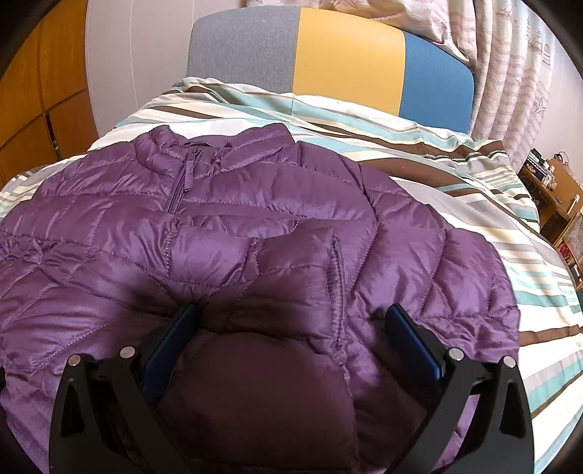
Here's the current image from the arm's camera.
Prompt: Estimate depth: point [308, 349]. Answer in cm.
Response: 8.5 cm.

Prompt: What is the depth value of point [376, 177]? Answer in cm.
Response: 19.2 cm.

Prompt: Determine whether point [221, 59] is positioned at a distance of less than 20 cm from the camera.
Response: No.

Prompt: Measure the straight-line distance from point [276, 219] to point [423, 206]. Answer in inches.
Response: 5.0 in.

